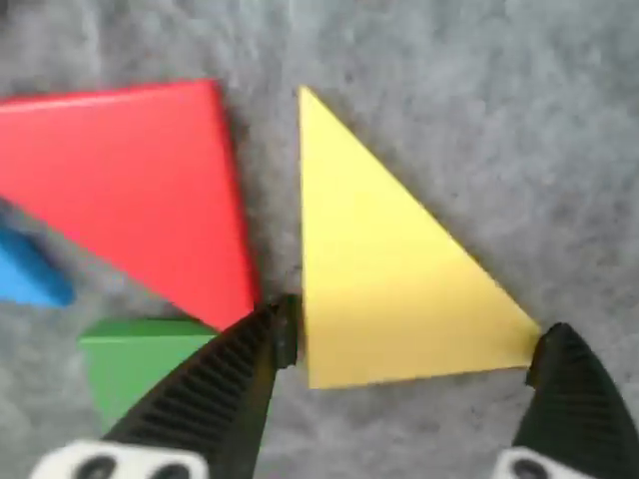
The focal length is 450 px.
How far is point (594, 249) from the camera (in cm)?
11.3
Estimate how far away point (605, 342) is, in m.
0.12
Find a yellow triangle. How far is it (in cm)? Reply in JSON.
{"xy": [389, 269], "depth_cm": 10.4}
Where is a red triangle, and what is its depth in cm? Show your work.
Position in the image: (140, 170)
Edge pixels: (42, 221), (240, 201)
Span in the image = sqrt((240 - 42)^2 + (221 - 201)^2) = 199 px
Real span ≈ 4.3 cm
Distance from the camera = focal length * real span / span in the image = 450 * 4.3 / 199 = 9.7 cm
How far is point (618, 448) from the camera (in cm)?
7.6
